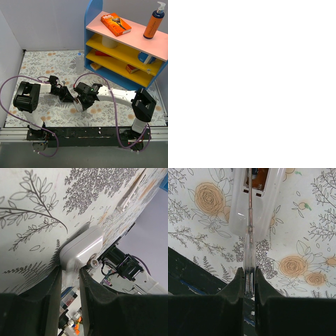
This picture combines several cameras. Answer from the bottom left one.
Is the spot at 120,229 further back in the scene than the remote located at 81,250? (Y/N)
Y.
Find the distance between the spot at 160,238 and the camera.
73.7 cm.
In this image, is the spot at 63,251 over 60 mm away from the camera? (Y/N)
Y.
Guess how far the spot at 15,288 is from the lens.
9.8 cm.
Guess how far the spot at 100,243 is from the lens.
14.5 cm.
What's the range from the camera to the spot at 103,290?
8.6 cm.
